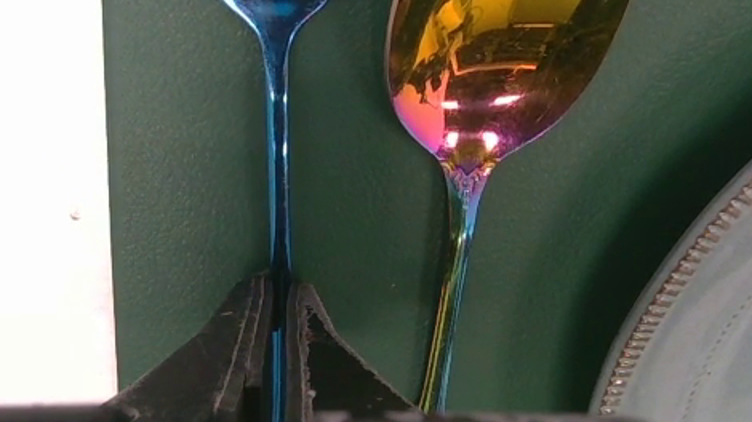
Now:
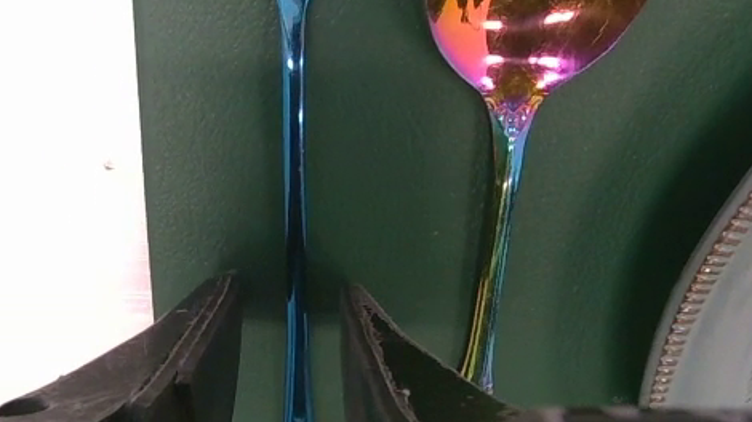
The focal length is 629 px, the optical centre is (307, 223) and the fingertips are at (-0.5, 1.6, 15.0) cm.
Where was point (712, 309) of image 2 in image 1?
[647, 363]
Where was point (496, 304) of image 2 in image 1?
[450, 348]
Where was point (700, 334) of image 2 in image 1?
[636, 385]
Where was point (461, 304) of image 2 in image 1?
[418, 346]
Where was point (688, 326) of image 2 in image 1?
[626, 379]
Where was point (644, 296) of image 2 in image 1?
[586, 349]
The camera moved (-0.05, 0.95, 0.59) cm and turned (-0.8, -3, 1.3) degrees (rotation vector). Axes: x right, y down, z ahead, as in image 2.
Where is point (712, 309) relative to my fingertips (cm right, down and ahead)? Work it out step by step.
In image 1: (647, 363)
Lens distortion: small
With the camera's turn undone = (647, 363) rotated by (0.8, 3, -1.3) degrees = (693, 350)
Shift in y = 350 - 309 = 41 px
Pixels from centre = 350 - 223 = 127 px
Depth = (focal length · move down - pixels from centre · move ahead) / shift = (629 · 0.95 - 127 · 0.59) / 41 = (597.55 - 74.93) / 41 = 522.62 / 41 = 12.7 cm
Right of the camera ≈ 8.3 cm
Down from the camera ≈ 1.8 cm
Offset = (right, down, depth) - fingertips = (8.3, 1.8, 12.7) - (-0.5, 1.6, 15.0) = (8.8, 0.2, -2.3) cm
Would closing now pinch that exact spot? no
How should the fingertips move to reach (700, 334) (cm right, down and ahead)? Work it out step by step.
In image 1: (636, 385)
Lens distortion: small
With the camera's turn undone = (636, 385) rotated by (0.8, 3, -1.3) degrees = (682, 372)
Shift in y = 372 - 334 = 38 px
Pixels from centre = 372 - 223 = 149 px
Depth = (focal length · move down - pixels from centre · move ahead) / shift = (629 · 0.95 - 149 · 0.59) / 38 = (597.55 - 87.91) / 38 = 509.64 / 38 = 13.4 cm
Right of the camera = (x - centre x) · depth / focal length = (700 - 307) · 13.4 / 629 = 8.4 cm
Down from the camera = (y - centre y) · depth / focal length = (334 - 223) · 13.4 / 629 = 2.4 cm
Offset = (right, down, depth) - fingertips = (8.4, 2.4, 13.4) - (-0.5, 1.6, 15.0) = (8.9, 0.8, -1.6) cm
Would closing now pinch that exact spot? no
